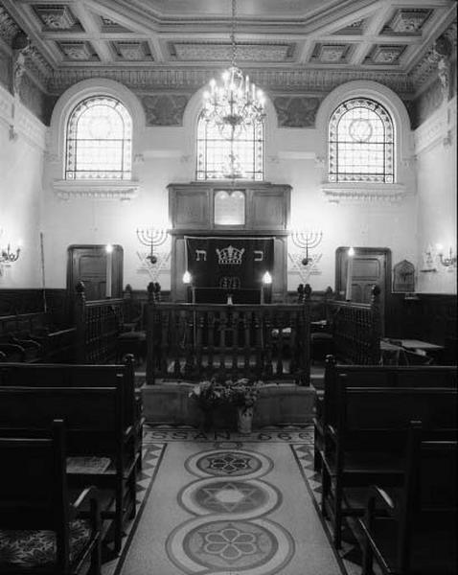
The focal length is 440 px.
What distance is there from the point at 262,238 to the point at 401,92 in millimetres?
5064

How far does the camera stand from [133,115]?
1075cm

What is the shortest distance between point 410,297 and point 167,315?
647 centimetres

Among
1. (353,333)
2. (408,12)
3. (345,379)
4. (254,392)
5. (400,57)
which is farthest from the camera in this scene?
(400,57)

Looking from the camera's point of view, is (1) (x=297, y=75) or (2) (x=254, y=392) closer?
(2) (x=254, y=392)

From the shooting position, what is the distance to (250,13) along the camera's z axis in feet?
29.7

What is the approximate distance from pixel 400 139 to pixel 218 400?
861cm

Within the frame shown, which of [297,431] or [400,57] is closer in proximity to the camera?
[297,431]

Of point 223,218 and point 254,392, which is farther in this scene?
point 223,218

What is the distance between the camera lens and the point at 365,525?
2.25 meters

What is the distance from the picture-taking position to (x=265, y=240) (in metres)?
10.2

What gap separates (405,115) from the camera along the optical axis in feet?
35.4

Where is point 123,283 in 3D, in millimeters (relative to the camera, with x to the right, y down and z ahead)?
(-2514, -102, 10531)

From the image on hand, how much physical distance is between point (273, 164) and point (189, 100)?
2.57 metres

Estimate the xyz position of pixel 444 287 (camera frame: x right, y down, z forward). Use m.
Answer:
(0.49, 0.00, 1.02)

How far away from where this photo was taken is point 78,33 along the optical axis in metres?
9.43

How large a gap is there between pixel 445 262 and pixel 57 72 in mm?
12049

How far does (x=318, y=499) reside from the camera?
141 inches

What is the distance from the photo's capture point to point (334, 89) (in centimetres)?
1079

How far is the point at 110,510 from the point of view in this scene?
307 cm

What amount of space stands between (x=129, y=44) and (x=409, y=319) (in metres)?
8.92

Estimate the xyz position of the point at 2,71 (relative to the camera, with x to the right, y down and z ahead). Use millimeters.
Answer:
(-4478, -4269, 8766)

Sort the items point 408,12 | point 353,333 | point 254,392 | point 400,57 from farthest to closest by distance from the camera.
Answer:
1. point 400,57
2. point 408,12
3. point 353,333
4. point 254,392
